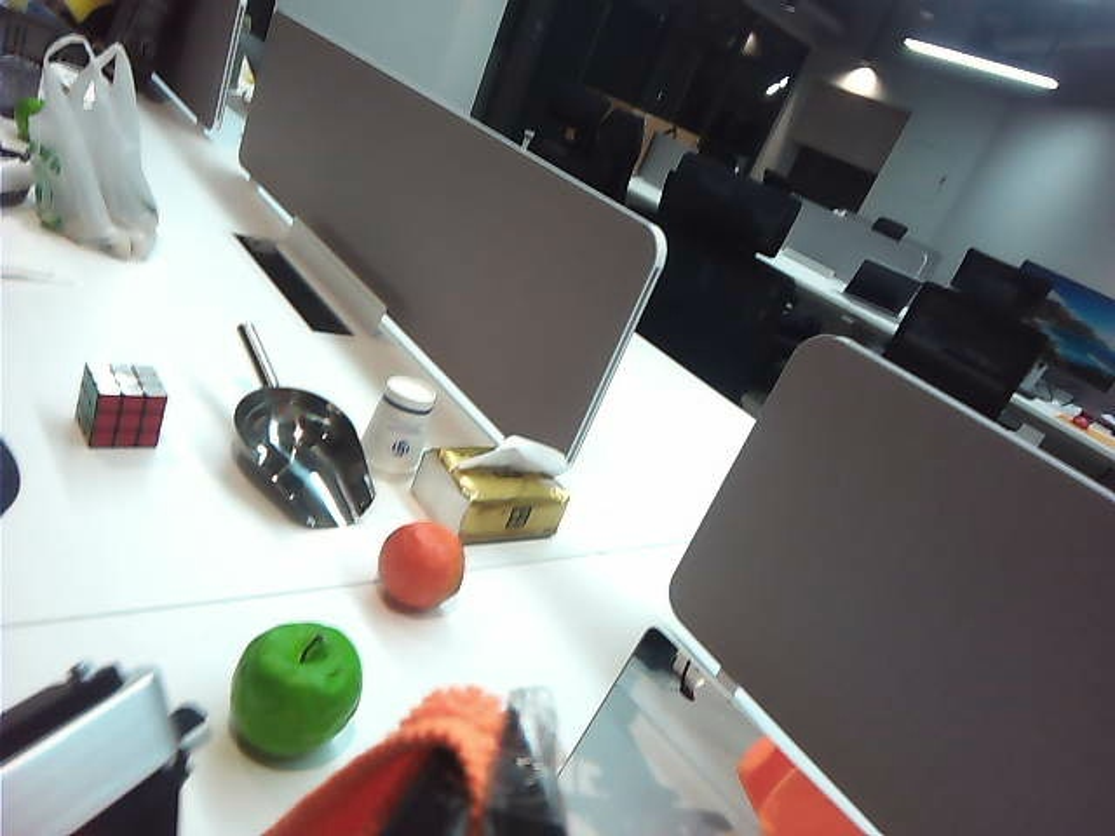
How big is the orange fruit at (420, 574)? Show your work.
Actual span ≈ 7.4 cm
Edges: (420, 521), (420, 610)
Apparent span = 610 − 521 = 89 px
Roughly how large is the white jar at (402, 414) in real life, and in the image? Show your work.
Actual span ≈ 10.5 cm
Edges: (384, 470), (415, 378)
Apparent span = √((415 − 384)² + (470 − 378)²) = 97 px
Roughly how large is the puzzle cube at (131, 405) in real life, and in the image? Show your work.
Actual span ≈ 7.8 cm
Edges: (77, 405), (164, 405)
Apparent span = 164 − 77 = 87 px
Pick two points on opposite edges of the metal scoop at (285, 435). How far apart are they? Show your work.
Actual span ≈ 10.6 cm
Edges: (249, 472), (322, 399)
Apparent span = √((322 − 249)² + (472 − 399)²) = 103 px
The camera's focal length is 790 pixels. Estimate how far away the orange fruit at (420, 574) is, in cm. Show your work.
Distance from the camera = focal length × actual span / apparent span = 790 × 7.4 / 89 = 65.7 cm
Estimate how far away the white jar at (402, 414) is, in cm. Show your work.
Distance from the camera = focal length × actual span / apparent span = 790 × 10.5 / 97 = 85.5 cm
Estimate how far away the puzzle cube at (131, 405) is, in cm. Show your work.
Distance from the camera = focal length × actual span / apparent span = 790 × 7.8 / 87 = 70.8 cm
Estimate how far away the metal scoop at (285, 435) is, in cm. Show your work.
Distance from the camera = focal length × actual span / apparent span = 790 × 10.6 / 103 = 81.3 cm
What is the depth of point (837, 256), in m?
4.603
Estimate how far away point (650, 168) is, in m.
5.409
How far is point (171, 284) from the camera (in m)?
1.082
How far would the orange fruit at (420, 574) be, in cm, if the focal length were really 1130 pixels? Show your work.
Distance from the camera = focal length × actual span / apparent span = 1130 × 7.4 / 89 = 94.0 cm
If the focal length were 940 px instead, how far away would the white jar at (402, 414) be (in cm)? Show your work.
Distance from the camera = focal length × actual span / apparent span = 940 × 10.5 / 97 = 101.8 cm
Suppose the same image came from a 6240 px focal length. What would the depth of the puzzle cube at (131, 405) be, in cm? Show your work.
Distance from the camera = focal length × actual span / apparent span = 6240 × 7.8 / 87 = 559.4 cm
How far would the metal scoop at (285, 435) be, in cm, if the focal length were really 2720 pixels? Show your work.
Distance from the camera = focal length × actual span / apparent span = 2720 × 10.6 / 103 = 279.9 cm
